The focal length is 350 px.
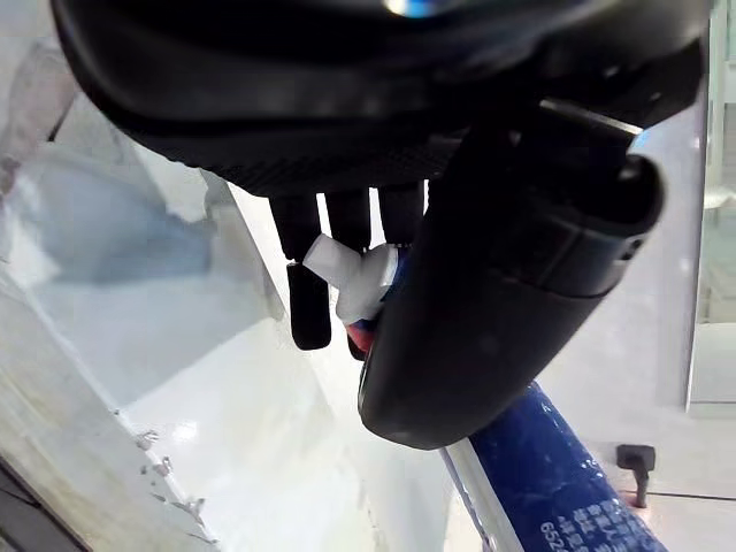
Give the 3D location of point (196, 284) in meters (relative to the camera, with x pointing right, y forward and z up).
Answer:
(-0.083, 0.153, 0.002)

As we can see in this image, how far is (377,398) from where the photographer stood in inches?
2.97

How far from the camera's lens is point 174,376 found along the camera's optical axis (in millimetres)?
142

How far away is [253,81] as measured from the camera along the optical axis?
0.049m

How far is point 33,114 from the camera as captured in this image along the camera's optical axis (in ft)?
0.346

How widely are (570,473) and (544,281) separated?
0.056 m

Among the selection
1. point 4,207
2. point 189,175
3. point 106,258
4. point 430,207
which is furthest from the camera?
point 189,175

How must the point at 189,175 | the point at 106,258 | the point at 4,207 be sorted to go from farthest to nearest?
1. the point at 189,175
2. the point at 106,258
3. the point at 4,207

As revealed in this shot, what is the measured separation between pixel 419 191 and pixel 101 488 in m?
0.176

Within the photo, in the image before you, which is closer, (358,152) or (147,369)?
(358,152)

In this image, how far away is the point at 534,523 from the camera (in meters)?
0.075

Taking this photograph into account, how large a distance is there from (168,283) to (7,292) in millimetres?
48

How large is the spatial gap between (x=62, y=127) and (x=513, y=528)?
0.175 metres

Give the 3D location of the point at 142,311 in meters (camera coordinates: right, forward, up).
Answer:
(-0.093, 0.133, -0.008)

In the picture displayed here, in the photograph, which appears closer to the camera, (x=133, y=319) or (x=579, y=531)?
(x=579, y=531)

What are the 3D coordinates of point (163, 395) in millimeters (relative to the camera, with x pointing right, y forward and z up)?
(-88, 138, -42)

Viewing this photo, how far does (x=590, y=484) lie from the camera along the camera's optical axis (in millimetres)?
77

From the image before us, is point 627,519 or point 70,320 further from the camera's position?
point 70,320

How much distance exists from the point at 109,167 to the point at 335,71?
0.123 m

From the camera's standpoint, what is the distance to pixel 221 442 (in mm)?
160

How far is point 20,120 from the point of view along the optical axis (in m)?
0.102

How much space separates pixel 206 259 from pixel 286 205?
65 mm

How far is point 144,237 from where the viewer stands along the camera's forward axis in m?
0.135
